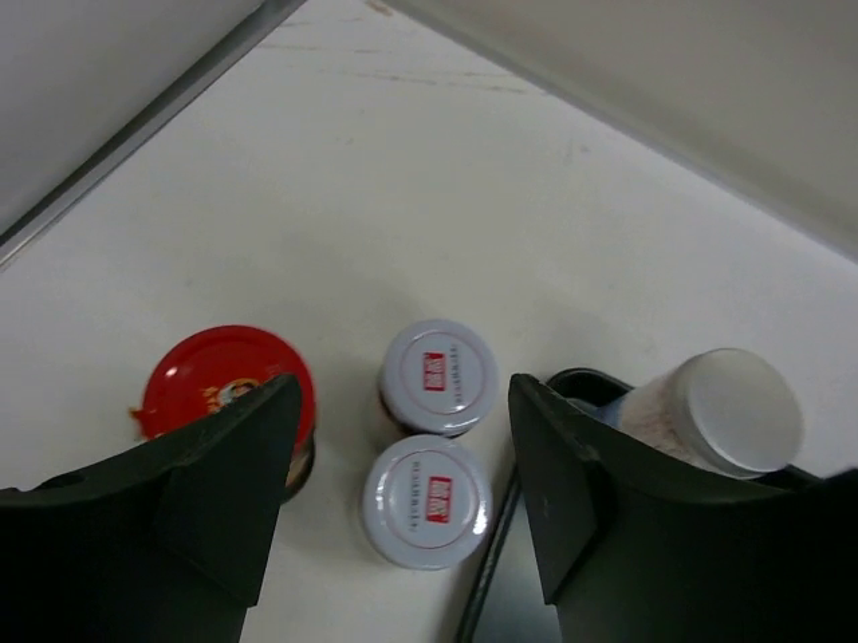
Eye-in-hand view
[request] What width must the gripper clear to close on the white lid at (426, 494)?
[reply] For the white lid at (426, 494), the width is 6.0cm.
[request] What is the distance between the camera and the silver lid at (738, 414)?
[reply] The silver lid at (738, 414) sits 23.0cm from the camera.
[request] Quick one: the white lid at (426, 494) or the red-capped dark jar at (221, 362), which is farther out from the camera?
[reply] Of the red-capped dark jar at (221, 362) and the white lid at (426, 494), the one sitting further away is the white lid.
